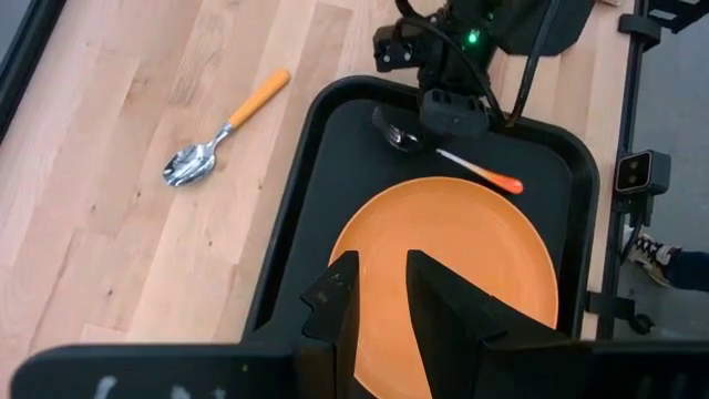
Which vertical rule-of-thirds line is the spoon at pixel (191,165) nearer to: left or right?
A: right B: left
B
Would at least one of these be false in the camera view: 'the spoon at pixel (191,165) is left of the gripper', 'the gripper is right of the spoon at pixel (191,165)'?
A: yes B: no
B
